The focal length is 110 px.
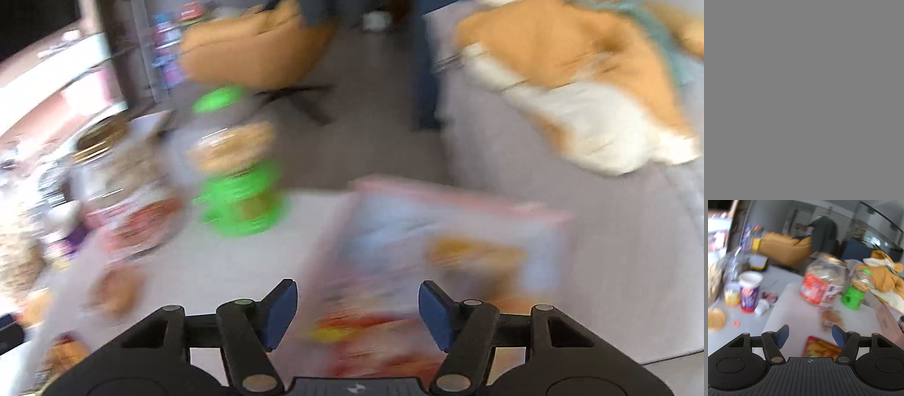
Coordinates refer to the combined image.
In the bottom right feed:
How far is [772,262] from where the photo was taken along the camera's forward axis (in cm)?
153.7

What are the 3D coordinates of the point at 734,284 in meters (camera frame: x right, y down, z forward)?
(-0.248, -0.048, 0.332)

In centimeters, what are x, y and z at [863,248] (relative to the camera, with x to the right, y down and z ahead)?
(80.0, -70.2, 132.3)

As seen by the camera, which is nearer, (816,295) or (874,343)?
(874,343)

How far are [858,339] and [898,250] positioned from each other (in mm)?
2164

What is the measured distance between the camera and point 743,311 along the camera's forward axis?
1.199ft

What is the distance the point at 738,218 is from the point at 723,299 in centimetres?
220.3

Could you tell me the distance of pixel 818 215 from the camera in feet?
13.111

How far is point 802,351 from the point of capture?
18.2cm

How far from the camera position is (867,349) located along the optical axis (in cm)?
22.2

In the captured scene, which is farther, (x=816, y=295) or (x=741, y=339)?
(x=816, y=295)

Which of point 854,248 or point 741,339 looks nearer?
point 741,339

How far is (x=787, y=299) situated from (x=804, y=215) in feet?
17.440

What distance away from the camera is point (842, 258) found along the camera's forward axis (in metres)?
1.456

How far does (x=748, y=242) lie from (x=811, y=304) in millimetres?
2827

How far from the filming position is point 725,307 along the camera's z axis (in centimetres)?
34.0

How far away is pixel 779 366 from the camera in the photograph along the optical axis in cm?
5.4

